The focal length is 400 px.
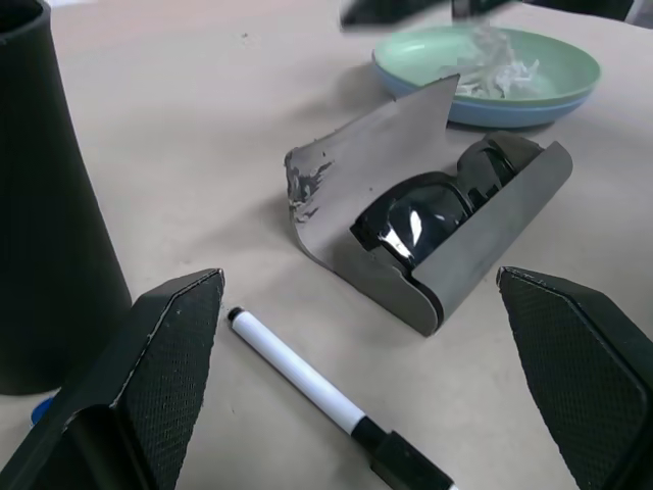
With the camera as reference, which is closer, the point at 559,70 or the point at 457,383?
the point at 457,383

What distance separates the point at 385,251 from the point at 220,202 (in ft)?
0.378

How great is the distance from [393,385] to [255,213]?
0.415ft

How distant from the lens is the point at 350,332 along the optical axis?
0.581ft

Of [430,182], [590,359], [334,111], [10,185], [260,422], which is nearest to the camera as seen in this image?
[590,359]

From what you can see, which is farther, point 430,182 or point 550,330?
point 430,182

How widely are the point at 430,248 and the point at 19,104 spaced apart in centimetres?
15.2

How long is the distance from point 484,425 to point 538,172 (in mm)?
151

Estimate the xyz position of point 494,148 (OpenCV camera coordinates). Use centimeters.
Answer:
(10.2, -6.0, 24.1)

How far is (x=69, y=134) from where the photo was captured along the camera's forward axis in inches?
4.60

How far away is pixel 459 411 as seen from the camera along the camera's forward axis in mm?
150

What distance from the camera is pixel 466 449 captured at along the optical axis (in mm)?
140

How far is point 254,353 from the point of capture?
16.8cm

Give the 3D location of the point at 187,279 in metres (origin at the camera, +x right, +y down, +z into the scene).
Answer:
(-0.032, 0.007, 0.092)

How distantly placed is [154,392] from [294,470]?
0.088m

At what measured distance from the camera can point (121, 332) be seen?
6.7 centimetres

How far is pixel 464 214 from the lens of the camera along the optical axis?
198 millimetres

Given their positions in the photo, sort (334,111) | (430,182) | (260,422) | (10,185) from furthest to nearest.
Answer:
(334,111)
(430,182)
(260,422)
(10,185)

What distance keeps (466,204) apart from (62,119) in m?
0.174

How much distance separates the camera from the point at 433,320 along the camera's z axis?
0.170m

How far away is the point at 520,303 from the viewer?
9.4 cm

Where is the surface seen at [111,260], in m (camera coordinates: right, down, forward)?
(-0.081, 0.005, 0.150)

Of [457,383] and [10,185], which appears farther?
[457,383]
